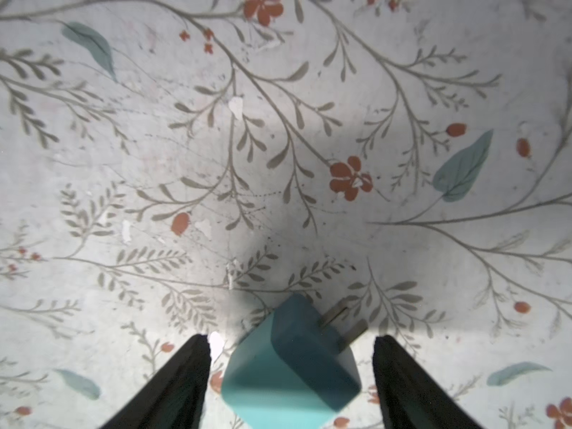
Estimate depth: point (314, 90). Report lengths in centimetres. The range from the camera to point (314, 90) is 10 cm.
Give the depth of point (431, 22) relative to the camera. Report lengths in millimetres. Looking through the camera, point (431, 22) is about 95 mm away.
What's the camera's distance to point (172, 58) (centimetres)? Seen from the camera, point (172, 58) lies at a depth of 10 cm.
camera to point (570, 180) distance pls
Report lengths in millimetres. From the viewpoint of this photo, point (570, 180) is 102 mm away.
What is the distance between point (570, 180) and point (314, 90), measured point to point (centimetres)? Point (570, 180) and point (314, 90) are 12 cm apart.
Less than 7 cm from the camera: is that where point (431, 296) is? nope
